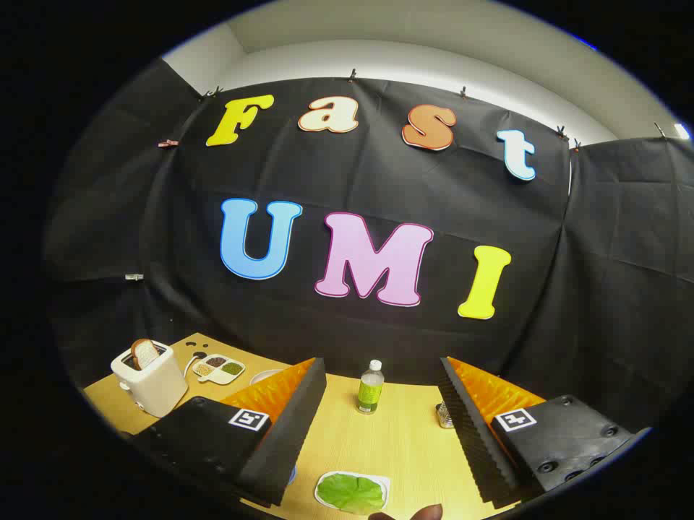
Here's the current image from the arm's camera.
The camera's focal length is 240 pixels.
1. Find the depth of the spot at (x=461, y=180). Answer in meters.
0.711 meters
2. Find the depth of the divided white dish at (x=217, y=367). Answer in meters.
0.619 meters
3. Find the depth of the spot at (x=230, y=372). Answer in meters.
0.617 meters
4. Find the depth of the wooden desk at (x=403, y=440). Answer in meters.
0.408 meters
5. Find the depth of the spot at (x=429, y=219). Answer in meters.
0.727 meters
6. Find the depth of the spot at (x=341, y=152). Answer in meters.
0.748 meters
